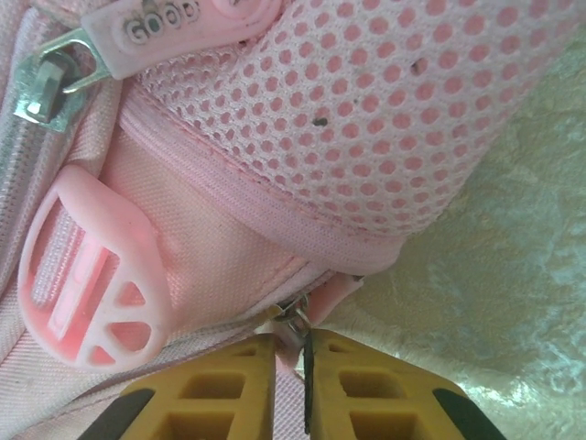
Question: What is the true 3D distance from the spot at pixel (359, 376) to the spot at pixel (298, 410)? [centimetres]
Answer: 4.6 centimetres

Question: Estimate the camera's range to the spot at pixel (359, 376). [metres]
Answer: 0.071 metres

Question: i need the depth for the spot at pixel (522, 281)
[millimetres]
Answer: 85 millimetres

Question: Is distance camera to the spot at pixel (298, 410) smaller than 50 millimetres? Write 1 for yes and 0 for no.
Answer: 0

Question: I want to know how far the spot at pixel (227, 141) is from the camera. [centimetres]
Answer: 6.0 centimetres

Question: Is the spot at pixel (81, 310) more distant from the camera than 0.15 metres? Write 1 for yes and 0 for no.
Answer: 0

